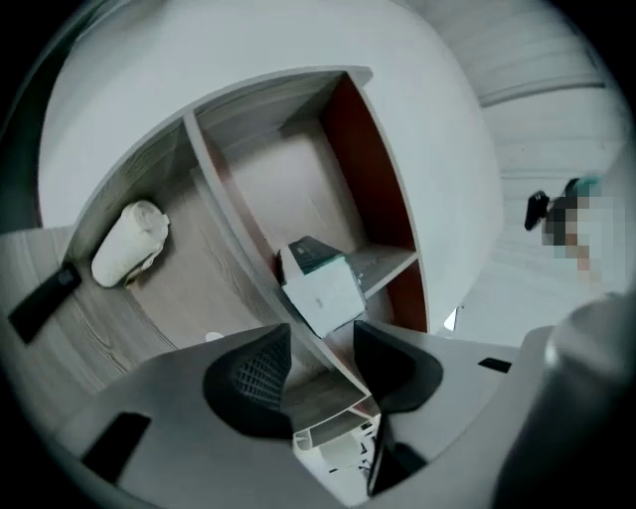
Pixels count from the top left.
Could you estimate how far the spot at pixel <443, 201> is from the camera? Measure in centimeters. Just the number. 37.8
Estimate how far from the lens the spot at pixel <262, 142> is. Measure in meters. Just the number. 0.235
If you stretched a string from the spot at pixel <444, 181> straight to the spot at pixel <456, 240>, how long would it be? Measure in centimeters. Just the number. 21.7
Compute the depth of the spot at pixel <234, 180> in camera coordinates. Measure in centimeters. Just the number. 23.7
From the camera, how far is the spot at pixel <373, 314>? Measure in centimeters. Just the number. 39.0
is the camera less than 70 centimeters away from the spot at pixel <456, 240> Yep.
